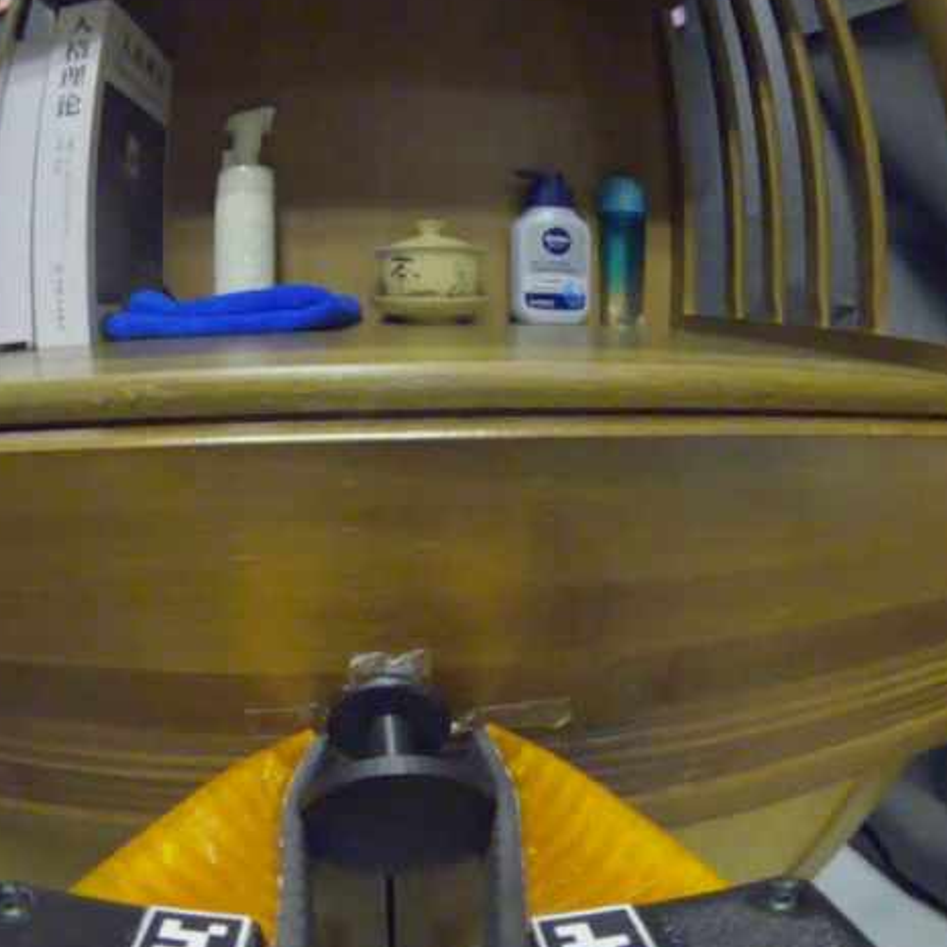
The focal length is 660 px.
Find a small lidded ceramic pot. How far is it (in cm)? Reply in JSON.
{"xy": [430, 269], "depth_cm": 41.0}
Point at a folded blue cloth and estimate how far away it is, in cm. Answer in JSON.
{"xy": [233, 312], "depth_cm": 35.4}
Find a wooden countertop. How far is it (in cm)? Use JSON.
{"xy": [351, 381], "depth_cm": 13.2}
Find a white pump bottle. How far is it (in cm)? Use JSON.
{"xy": [548, 253], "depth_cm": 44.2}
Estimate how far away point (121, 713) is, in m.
0.146
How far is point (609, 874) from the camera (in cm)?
7.9
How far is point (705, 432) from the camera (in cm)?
13.3
